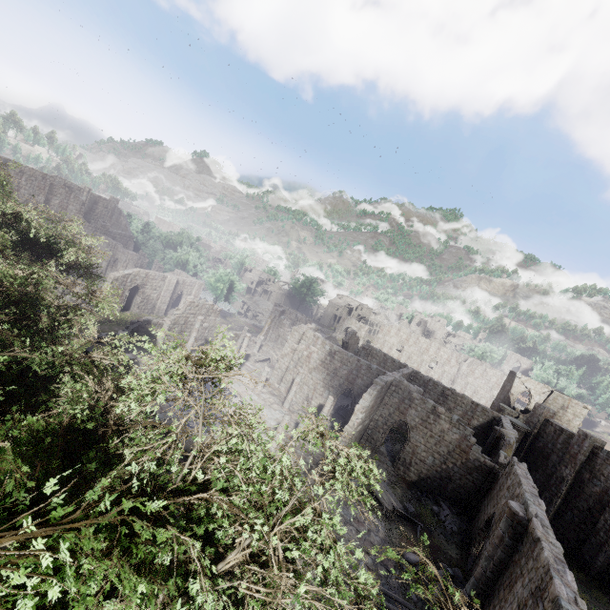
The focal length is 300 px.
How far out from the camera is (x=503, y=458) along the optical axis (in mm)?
21688

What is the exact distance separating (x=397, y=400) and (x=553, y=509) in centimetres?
1503

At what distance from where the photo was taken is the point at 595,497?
74.5 ft

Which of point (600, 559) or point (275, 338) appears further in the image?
point (275, 338)

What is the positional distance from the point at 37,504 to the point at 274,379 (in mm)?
28923

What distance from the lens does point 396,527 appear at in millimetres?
18922

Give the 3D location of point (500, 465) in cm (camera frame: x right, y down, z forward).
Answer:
(1376, 1128, 2142)

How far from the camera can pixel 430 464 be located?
24.0m

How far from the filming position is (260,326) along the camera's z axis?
196ft

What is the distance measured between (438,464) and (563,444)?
486 inches

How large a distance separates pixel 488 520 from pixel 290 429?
45.9 feet

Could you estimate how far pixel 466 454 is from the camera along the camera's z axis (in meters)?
22.8

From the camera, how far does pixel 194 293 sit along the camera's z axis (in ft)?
150

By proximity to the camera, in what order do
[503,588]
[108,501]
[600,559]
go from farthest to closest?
[600,559]
[503,588]
[108,501]

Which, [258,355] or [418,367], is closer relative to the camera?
[258,355]

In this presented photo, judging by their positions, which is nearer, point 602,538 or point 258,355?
point 602,538

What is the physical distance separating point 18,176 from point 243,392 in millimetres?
42969

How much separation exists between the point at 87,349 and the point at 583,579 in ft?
109

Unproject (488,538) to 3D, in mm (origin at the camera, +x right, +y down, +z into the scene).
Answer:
(9841, 12500, 16359)

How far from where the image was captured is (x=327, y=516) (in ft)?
14.4

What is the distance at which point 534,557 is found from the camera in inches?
434

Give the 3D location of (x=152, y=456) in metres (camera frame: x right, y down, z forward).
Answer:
(-2.14, 2.12, 4.29)

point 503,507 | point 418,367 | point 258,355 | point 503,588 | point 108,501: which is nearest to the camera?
point 108,501
